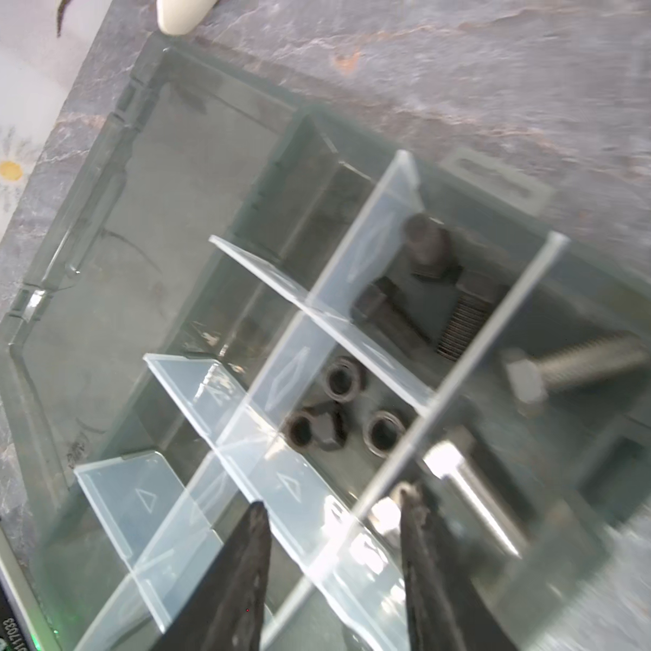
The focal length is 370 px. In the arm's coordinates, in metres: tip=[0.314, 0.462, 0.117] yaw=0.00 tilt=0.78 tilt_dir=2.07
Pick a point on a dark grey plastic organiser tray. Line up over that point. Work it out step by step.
Dark grey plastic organiser tray: pixel (581, 457)
Where the gripper would land: (379, 484)
Offset right in the picture ≈ 0.070 m
Offset up in the picture ≈ 0.005 m
Picture right, in the arm's axes = (cos(yaw), sin(yaw)) = (cos(0.00), sin(0.00)) = (1.000, 0.000)
Picture up, in the arm's axes = (-sin(yaw), cos(yaw)) = (0.000, 1.000)
Move = offset right × picture right + offset up × picture up = 0.070 × (1.000, 0.000) + 0.005 × (0.000, 1.000) = (0.070, 0.005) m
Goal = tip + move = (0.314, 0.462) + (0.070, 0.005) = (0.384, 0.467) m
Distance to move = √(0.070² + 0.005²) = 0.070 m
Lined up to begin with (within 0.02 m)? 0.070 ≥ 0.02, so no
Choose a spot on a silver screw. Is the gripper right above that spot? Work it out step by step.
Silver screw: pixel (610, 356)
Where the gripper would land: (379, 484)
Offset right in the picture ≈ 0.082 m
Offset up in the picture ≈ 0.043 m
Picture right, in the arm's axes = (cos(yaw), sin(yaw)) = (cos(0.00), sin(0.00)) = (1.000, 0.000)
Picture up, in the arm's axes = (-sin(yaw), cos(yaw)) = (0.000, 1.000)
Move = offset right × picture right + offset up × picture up = 0.082 × (1.000, 0.000) + 0.043 × (0.000, 1.000) = (0.082, 0.043) m
Goal = tip + move = (0.314, 0.462) + (0.082, 0.043) = (0.396, 0.505) m
Distance to move = √(0.082² + 0.043²) = 0.093 m
Lined up (within 0.02 m)? 0.093 ≥ 0.02, so no
